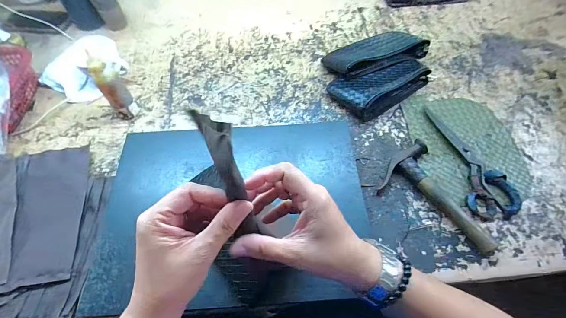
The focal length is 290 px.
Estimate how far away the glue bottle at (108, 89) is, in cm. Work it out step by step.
Edges: (87, 51), (133, 117)
Real span ≈ 14.8 cm
Apparent span = √((133 − 87)² + (117 − 51)²) = 80 px
Depth = focal length × real span / apparent span = 290 × 14.8 / 80 = 53.6 cm
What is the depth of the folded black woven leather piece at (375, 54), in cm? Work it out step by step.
Edges: (327, 69), (429, 40)
Real span ≈ 22.7 cm
Apparent span = √((429 − 327)² + (69 − 40)²) = 106 px
Depth = focal length × real span / apparent span = 290 × 22.7 / 106 = 62.1 cm
